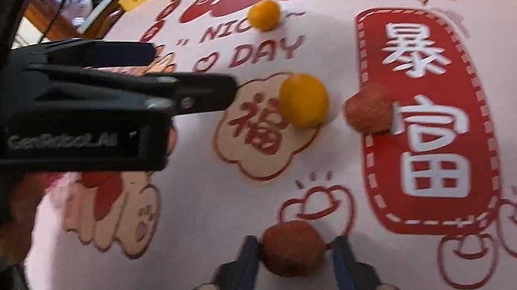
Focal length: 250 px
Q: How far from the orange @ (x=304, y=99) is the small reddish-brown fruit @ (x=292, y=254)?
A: 8.6cm
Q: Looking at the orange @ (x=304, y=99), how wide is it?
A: 3.2cm
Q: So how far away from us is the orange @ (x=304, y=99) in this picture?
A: 14.2cm
